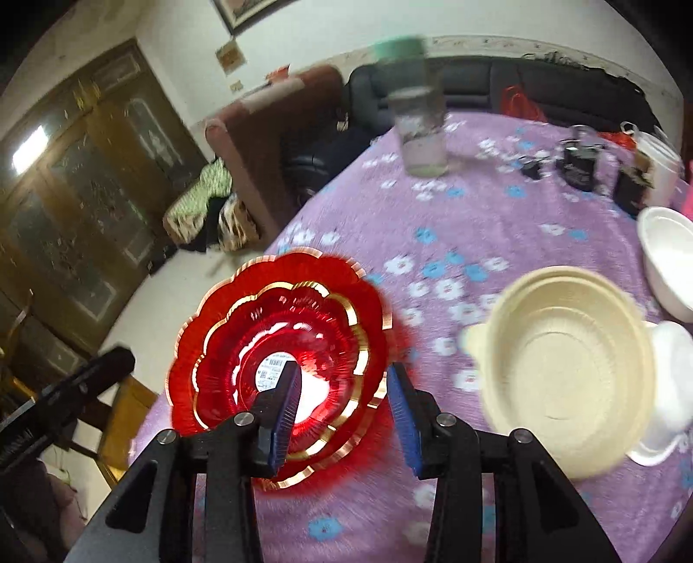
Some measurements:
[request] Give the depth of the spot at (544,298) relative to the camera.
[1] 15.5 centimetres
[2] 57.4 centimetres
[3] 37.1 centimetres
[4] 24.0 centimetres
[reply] 1
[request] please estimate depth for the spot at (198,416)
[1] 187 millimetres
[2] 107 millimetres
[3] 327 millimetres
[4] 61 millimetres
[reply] 1
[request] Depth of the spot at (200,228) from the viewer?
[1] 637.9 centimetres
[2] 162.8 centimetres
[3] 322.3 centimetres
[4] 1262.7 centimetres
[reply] 2
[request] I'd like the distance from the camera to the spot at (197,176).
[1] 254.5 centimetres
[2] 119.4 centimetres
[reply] 1
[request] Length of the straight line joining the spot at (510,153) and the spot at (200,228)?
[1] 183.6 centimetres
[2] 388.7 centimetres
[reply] 1
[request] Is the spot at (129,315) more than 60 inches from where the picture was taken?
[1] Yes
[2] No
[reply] 1
